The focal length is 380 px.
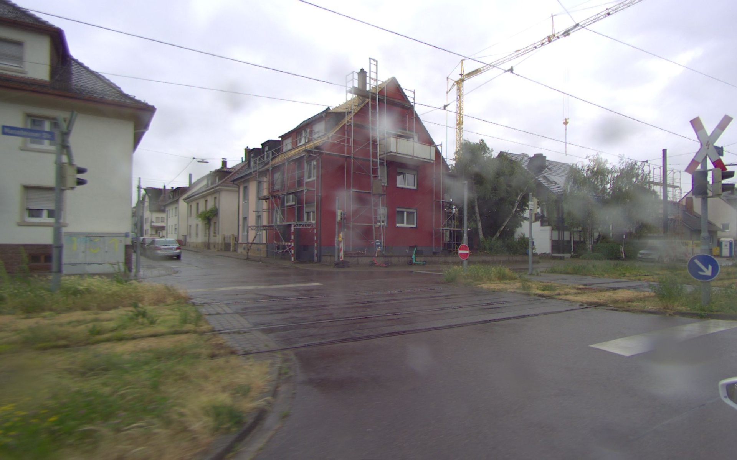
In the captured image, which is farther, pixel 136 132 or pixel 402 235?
pixel 402 235

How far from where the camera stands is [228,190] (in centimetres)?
4132

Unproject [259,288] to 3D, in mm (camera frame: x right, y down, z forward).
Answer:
(-3187, 1519, 10775)

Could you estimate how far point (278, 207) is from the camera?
1058 inches

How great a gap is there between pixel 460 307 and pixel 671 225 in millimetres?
7697

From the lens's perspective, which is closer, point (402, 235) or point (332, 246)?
point (332, 246)

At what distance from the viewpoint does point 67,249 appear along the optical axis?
14.8 metres

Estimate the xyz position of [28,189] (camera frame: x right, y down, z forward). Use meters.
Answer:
(-13.42, -1.62, 14.82)

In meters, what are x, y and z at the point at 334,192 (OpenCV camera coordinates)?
(-2.31, -2.44, 23.62)

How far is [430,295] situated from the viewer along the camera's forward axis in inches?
380

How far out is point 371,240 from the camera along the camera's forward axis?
25.2m

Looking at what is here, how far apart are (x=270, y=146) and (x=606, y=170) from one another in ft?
95.9

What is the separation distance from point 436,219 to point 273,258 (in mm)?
12609

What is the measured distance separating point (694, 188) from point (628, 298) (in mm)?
76561

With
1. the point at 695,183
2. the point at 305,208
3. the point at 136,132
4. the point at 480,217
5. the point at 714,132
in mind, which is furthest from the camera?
the point at 695,183

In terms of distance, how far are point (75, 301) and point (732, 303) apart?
45.2ft

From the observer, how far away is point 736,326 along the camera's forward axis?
8020 mm

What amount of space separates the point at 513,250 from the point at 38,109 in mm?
28820

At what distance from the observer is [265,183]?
30470 millimetres

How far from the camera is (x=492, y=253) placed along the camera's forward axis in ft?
91.6

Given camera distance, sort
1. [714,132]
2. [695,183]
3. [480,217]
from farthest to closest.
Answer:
[695,183], [480,217], [714,132]

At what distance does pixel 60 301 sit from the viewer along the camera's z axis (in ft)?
26.0

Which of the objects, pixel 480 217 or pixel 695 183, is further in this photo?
pixel 695 183
